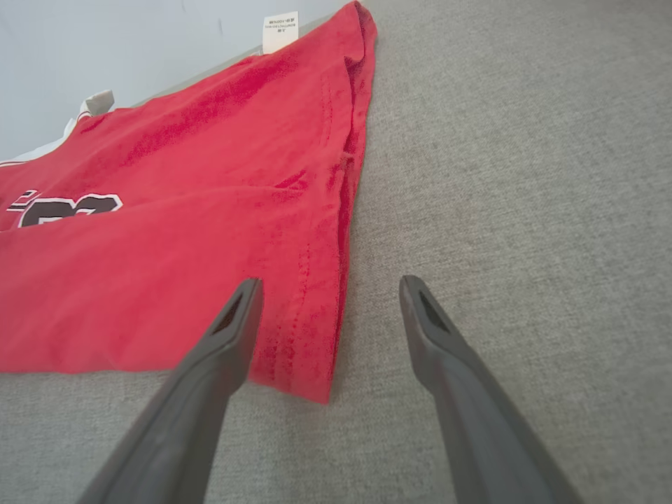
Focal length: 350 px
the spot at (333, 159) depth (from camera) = 16.2 centimetres
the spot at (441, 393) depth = 7.3 centimetres
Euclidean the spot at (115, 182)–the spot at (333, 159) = 16.2 centimetres
